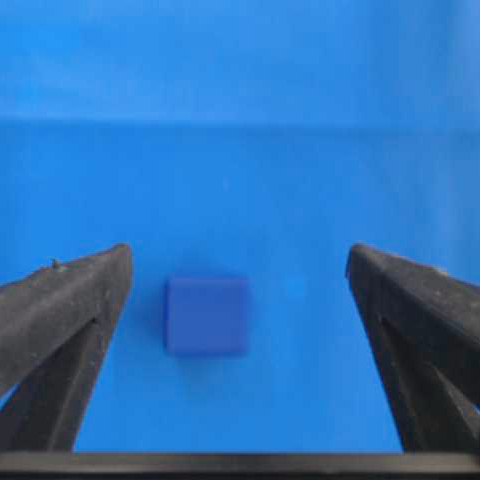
### Would the blue block make it through a 8.8cm-wide passage? True or false?
true

### What's the spatial distance between the tabletop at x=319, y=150 and the blue block at x=206, y=315?
11.4cm

